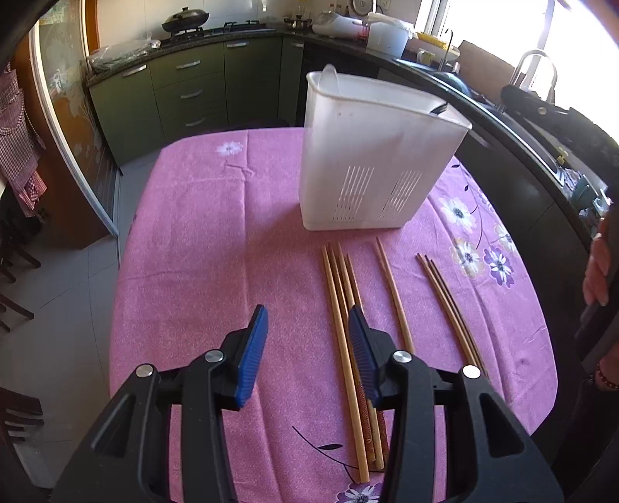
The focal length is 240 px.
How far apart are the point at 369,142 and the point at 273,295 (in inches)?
6.24

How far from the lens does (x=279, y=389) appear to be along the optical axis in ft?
0.58

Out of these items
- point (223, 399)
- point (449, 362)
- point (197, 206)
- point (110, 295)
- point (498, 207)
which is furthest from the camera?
point (110, 295)

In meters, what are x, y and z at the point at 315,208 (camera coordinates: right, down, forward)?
(0.008, -0.044, 0.229)

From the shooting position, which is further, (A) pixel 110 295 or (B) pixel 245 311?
(A) pixel 110 295

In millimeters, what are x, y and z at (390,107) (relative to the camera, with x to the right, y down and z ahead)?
(58, -102, 136)

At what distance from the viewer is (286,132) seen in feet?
1.24

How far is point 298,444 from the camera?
0.15m

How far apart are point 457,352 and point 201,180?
380 mm

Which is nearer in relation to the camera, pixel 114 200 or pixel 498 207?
pixel 498 207

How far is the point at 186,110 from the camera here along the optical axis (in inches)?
48.07

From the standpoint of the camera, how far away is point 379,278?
0.24 m

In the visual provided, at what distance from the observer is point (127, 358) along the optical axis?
0.16 metres

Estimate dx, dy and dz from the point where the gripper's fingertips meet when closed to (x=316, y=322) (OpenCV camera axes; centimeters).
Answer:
(0.8, 2.8, 8.2)

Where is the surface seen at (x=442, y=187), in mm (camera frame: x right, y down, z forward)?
(229, -113, 348)

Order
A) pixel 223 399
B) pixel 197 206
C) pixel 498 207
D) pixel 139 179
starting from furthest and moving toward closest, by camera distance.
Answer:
pixel 139 179 > pixel 498 207 > pixel 197 206 > pixel 223 399

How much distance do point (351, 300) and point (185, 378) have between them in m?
0.18

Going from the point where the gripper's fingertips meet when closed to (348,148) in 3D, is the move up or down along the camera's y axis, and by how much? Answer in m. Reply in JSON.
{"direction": "up", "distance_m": 0.115}

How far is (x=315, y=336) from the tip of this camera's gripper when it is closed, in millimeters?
85

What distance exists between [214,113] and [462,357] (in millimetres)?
1790

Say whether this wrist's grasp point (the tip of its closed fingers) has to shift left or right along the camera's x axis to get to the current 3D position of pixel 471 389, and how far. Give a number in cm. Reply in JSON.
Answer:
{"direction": "right", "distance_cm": 5.4}

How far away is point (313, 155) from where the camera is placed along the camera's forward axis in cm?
17.9

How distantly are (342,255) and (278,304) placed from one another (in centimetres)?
8.5

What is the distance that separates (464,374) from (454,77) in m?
1.14

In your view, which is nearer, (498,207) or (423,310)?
(423,310)

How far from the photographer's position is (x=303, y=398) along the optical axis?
17.4 cm

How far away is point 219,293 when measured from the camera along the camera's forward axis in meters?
0.22
